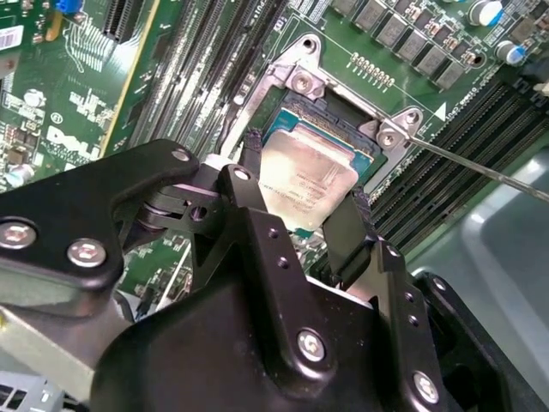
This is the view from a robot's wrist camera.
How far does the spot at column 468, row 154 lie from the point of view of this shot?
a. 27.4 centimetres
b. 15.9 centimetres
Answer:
b.
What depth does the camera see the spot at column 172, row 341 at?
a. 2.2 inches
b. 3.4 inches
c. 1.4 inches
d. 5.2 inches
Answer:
a.
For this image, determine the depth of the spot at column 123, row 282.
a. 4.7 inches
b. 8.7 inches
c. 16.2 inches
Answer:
b.
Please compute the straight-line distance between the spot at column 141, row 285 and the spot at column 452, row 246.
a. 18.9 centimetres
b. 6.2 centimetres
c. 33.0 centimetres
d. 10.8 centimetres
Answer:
a.
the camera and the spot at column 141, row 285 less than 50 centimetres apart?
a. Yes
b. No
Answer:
a.
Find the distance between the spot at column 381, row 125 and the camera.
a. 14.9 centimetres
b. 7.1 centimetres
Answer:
a.
